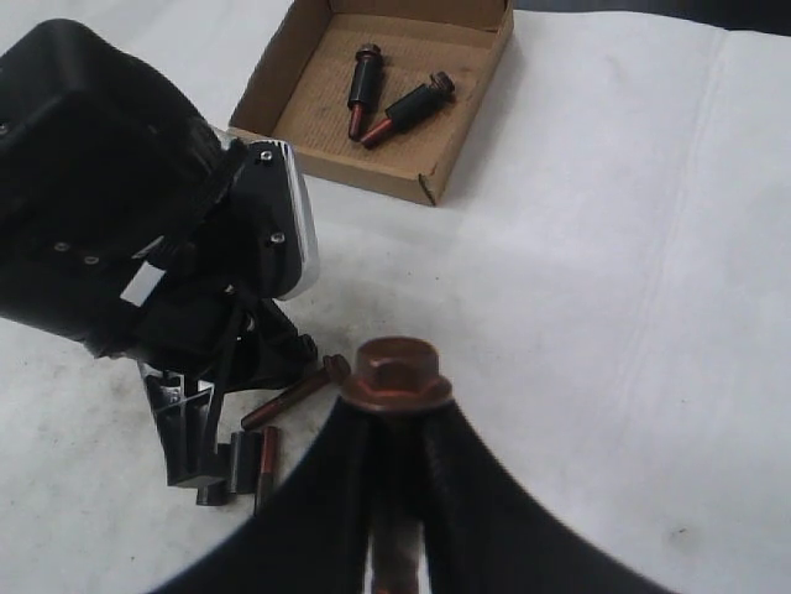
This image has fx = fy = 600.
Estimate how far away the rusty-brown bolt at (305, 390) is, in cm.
37.2
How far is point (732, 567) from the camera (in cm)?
28.1
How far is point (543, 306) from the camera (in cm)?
35.2
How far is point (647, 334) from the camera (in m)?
0.330
